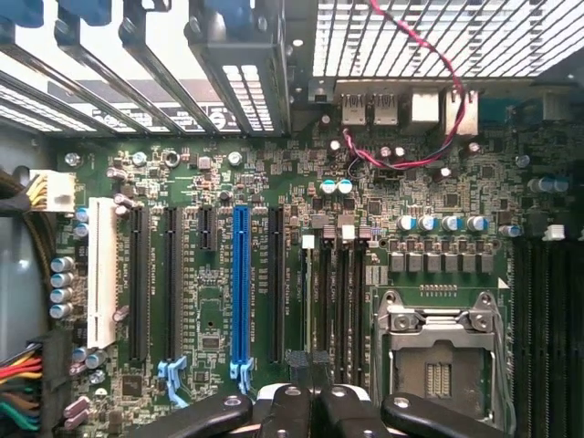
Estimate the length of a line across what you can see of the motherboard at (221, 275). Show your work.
True span ≈ 27.1 cm
Endpoints: (58, 279), (513, 269)
Span in pixels = √((513 - 58)² + (279 - 269)²) = 455 px
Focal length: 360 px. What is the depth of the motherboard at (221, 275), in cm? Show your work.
Distance from the camera = focal length × true span / span in pixels = 360 × 27.1 / 455 = 21.4 cm
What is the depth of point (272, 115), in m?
0.177
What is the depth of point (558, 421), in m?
0.208
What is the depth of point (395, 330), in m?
0.210
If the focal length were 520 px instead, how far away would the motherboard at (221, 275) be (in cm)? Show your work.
Distance from the camera = focal length × true span / span in pixels = 520 × 27.1 / 455 = 31.0 cm
